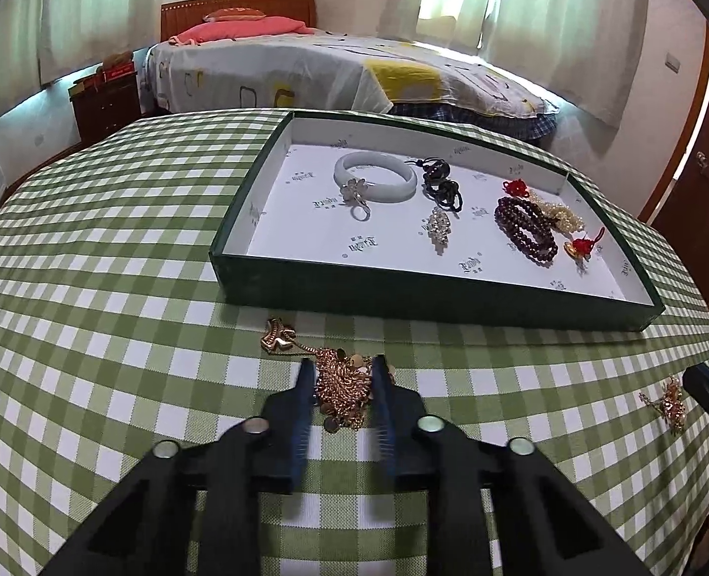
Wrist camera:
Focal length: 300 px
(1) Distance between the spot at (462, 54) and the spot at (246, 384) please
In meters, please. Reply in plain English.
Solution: Somewhere around 1.974 meters.
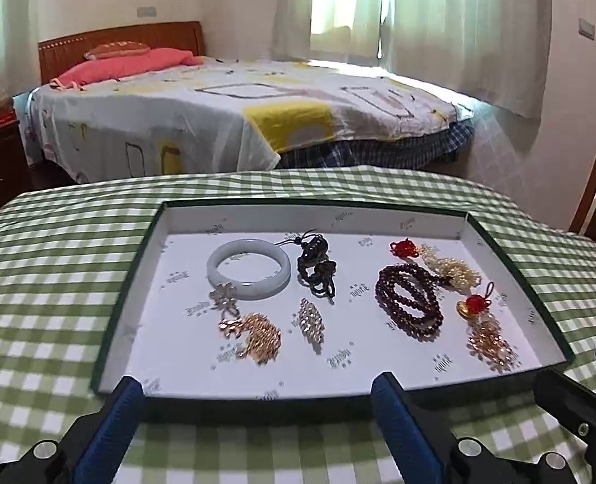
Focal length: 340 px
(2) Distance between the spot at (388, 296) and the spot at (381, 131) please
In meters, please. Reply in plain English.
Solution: Somewhere around 0.700 meters.
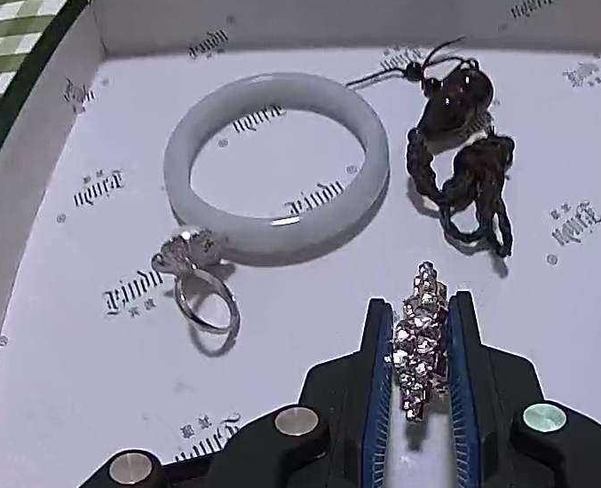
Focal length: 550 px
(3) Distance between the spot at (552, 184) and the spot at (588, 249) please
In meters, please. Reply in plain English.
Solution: Somewhere around 0.026 meters.
